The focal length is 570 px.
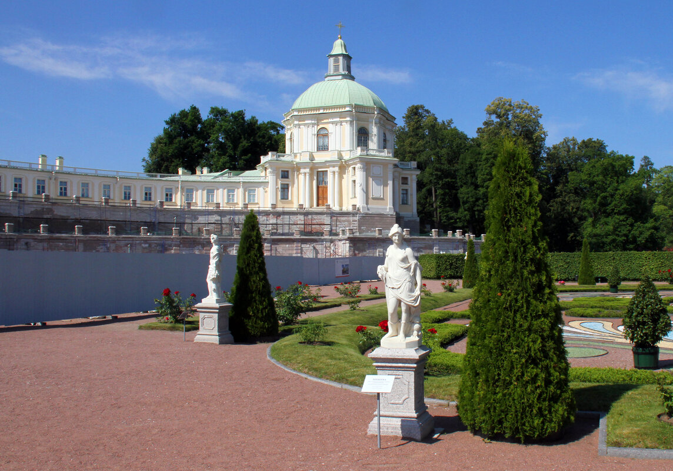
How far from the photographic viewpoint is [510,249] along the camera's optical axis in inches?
315

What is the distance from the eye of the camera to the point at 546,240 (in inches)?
322

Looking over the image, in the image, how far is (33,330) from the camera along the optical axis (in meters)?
18.1

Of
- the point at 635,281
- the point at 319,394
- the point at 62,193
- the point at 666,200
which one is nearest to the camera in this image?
the point at 319,394

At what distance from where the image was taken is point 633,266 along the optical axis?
140 ft

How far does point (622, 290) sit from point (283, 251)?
23785mm

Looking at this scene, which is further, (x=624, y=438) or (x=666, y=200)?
(x=666, y=200)

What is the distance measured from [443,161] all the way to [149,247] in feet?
124

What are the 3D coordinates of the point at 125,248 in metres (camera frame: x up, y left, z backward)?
(-0.90, 14.66, -39.22)

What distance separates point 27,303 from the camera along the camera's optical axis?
19.2 meters

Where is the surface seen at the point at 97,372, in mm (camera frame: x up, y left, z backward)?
(-2872, 4998, -11852)

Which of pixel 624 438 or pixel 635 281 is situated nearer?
pixel 624 438

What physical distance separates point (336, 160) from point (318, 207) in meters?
5.43

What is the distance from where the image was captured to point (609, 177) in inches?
2272

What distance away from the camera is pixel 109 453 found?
23.8ft

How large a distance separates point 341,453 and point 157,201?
57.1m

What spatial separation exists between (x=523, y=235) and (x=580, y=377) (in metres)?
4.84

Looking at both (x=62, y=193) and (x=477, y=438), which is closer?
(x=477, y=438)

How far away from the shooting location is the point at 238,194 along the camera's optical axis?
61750mm

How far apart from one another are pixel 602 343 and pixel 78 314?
58.8ft

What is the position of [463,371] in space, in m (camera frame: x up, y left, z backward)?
(-1.97, -1.85, -8.20)

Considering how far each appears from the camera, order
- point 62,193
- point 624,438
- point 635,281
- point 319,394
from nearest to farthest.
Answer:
1. point 624,438
2. point 319,394
3. point 635,281
4. point 62,193

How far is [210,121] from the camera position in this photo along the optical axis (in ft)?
247
